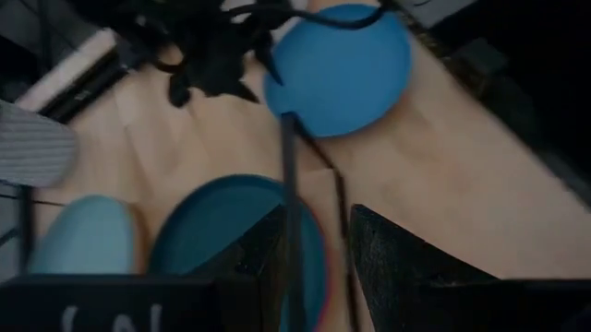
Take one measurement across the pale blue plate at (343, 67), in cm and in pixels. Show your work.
Actual size ≈ 19.5 cm
Edge pixels: (264, 83), (409, 69)
Apparent size = √((409 - 264)² + (83 - 69)²) = 146 px
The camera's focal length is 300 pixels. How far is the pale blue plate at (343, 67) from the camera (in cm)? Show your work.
Depth = focal length · actual size / apparent size = 300 · 19.5 / 146 = 40.1 cm
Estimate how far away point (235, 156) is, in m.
0.442
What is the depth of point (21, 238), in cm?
55.1
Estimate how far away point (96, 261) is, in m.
0.404
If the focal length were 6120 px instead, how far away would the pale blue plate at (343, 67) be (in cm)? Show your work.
Depth = focal length · actual size / apparent size = 6120 · 19.5 / 146 = 817.4 cm
